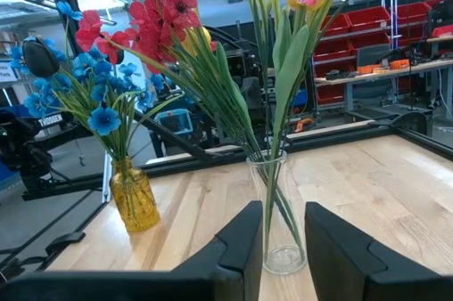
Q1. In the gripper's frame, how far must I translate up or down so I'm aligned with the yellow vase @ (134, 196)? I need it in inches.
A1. down 6.7

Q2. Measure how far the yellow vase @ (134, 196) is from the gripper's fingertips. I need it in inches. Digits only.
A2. 17.2

